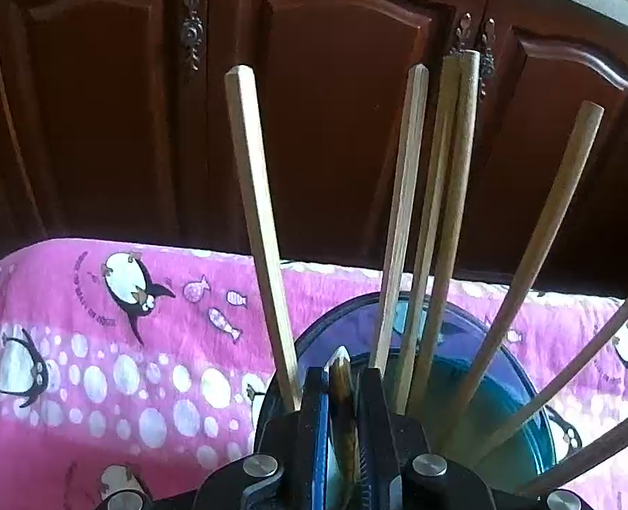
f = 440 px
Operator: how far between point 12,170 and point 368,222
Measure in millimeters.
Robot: I'd say 739 millimeters.
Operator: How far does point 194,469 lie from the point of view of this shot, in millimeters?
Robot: 231 millimeters from the camera.
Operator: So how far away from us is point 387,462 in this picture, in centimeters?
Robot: Its depth is about 7.9 centimeters.
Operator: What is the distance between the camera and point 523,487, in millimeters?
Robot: Roughly 140 millimeters.
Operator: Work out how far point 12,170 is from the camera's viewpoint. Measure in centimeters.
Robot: Roughly 72.4 centimeters from the viewpoint.
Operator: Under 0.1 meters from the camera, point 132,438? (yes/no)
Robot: No.
